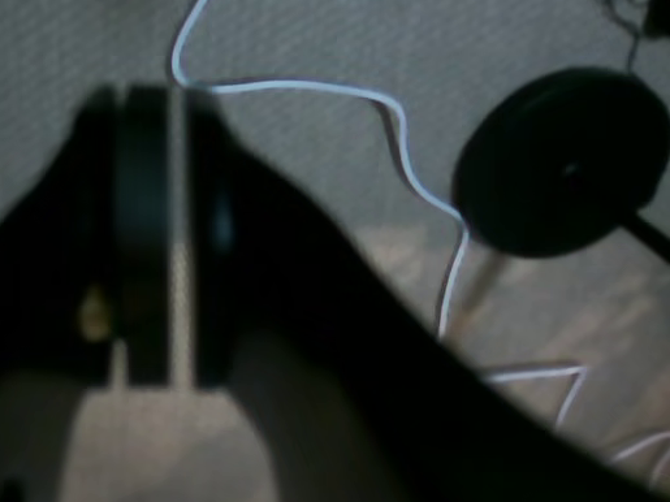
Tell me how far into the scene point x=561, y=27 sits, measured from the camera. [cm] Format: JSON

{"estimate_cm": 64.9}

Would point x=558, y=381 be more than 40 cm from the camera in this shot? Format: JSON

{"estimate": true}

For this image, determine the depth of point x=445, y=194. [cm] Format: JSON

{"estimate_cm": 71.0}

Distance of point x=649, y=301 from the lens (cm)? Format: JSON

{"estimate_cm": 88.7}

